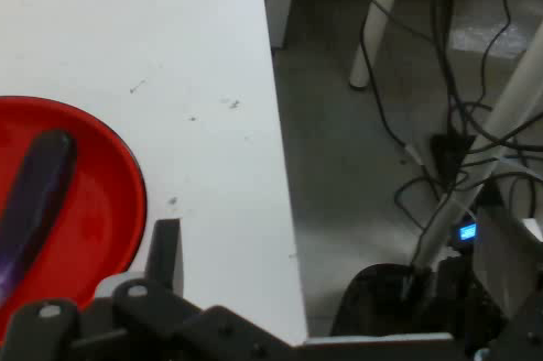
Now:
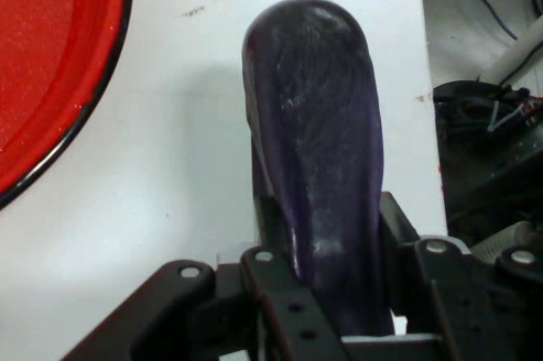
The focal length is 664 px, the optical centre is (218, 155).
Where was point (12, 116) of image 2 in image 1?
[93, 272]
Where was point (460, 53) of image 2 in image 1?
[389, 248]
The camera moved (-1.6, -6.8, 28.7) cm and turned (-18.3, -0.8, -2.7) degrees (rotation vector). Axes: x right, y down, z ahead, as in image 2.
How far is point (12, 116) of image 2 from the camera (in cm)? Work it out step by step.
In image 1: (93, 272)
Lens distortion: small
Without the rotation = (93, 272) rotated by (18.3, 0.8, 2.7) degrees = (103, 52)
Disparity in x = 103 - 12 = 91 px
Pixels from centre = 103 - 218 = -115 px
Depth = (focal length · move right - pixels from centre · move ahead) / disparity = (664 · (-1.6) - (-115) · 28.7) / 91 = (-1062.4 - (-3300.5)) / 91 = 2238.1 / 91 = 24.6 cm
